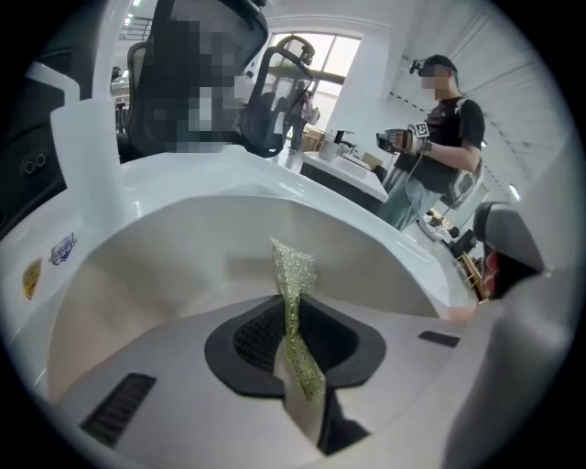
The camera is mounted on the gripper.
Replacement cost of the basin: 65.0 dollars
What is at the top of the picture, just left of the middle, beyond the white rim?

It is a black office chair, with another one beside it.

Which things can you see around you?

A white basin, a glittery greenish strip, office chairs, a window, a person

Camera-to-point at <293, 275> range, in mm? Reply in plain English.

The distance from the camera to the point at <293, 275> is 107 mm.

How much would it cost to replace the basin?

65.0 dollars

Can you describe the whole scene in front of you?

My gripper is holding a glittery, greenish strip of material over a white basin. Behind the basin are black office chairs and a bright window. A person in a cap and dark shirt stands to the right in a white-walled room.

